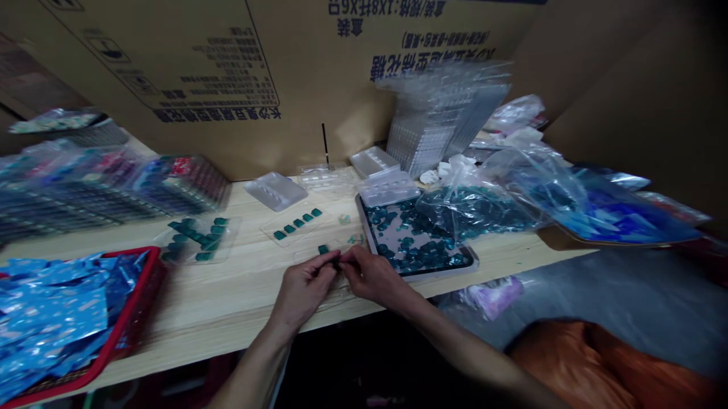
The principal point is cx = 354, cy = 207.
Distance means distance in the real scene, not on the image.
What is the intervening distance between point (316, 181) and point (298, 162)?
0.306ft

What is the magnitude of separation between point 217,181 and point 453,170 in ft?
2.112

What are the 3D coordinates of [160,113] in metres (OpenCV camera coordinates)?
(-0.376, -0.242, 0.351)

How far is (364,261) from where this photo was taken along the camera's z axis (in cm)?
26.4

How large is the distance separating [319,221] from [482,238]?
37.7 cm

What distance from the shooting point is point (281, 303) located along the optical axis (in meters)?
0.225

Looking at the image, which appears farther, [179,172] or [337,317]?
[179,172]

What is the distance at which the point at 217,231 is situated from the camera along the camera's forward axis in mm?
418

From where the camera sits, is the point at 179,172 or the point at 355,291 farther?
the point at 179,172

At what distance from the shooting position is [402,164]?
0.514 m

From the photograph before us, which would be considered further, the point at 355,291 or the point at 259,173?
the point at 259,173

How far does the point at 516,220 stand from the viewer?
0.396 meters

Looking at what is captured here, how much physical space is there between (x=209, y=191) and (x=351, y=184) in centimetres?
35.9

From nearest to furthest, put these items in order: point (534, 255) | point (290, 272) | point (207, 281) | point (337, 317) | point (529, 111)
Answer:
point (290, 272), point (337, 317), point (207, 281), point (534, 255), point (529, 111)

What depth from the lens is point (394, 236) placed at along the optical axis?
1.366 ft

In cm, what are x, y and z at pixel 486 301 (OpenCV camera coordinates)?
(31.9, 30.2, 43.3)

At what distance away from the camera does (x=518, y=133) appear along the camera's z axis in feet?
2.277

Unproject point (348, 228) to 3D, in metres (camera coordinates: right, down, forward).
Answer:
(-0.013, 0.070, 0.433)

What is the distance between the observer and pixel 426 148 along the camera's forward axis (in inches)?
18.41

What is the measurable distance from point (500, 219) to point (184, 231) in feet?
2.244

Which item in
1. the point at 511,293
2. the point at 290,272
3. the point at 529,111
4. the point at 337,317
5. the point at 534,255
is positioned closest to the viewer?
the point at 290,272

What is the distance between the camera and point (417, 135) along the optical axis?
1.432 ft

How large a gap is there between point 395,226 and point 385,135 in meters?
0.375
